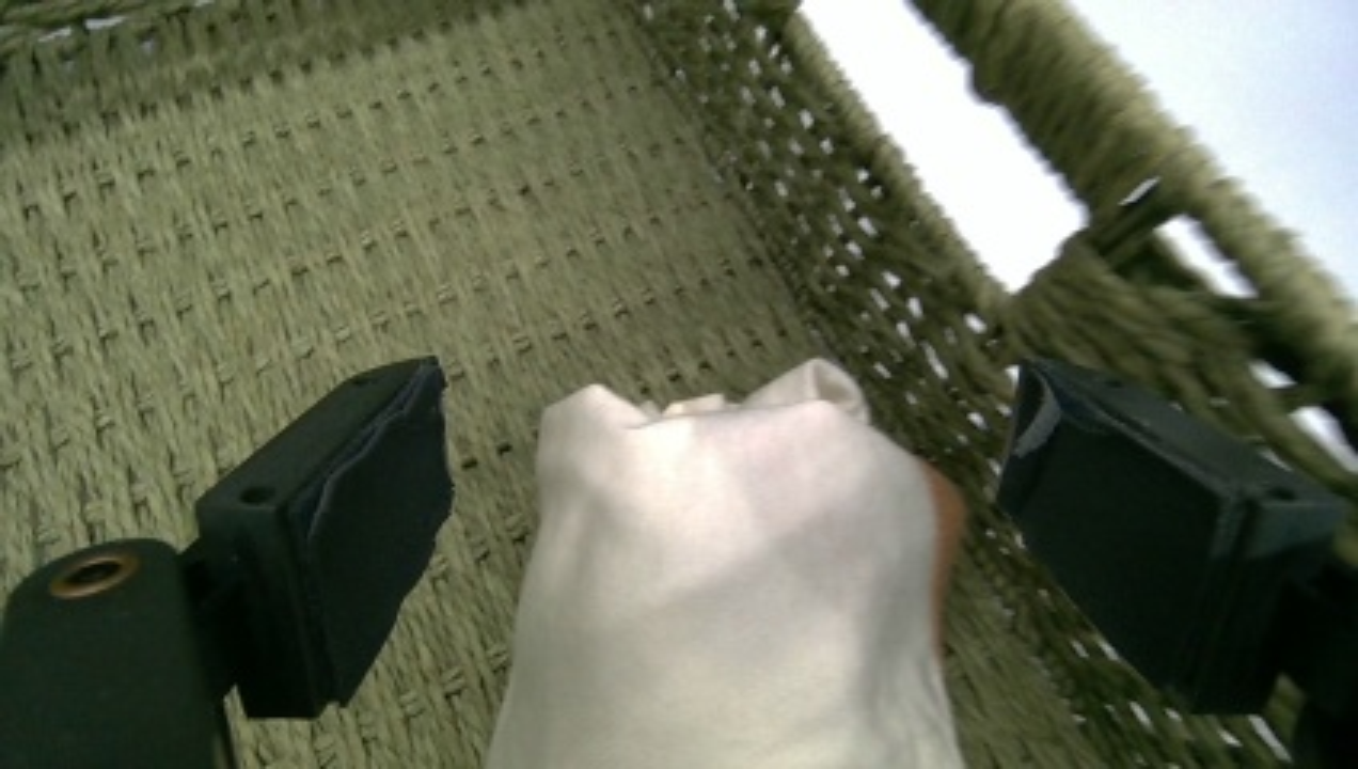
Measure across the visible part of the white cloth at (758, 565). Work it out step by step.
Actual size ≈ 7.8 cm
Opposite edges: (530, 565), (930, 565)
Size in pixels = 930 - 530 = 400 px
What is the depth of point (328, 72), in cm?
22.7
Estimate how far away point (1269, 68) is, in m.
0.263
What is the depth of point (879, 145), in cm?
14.4
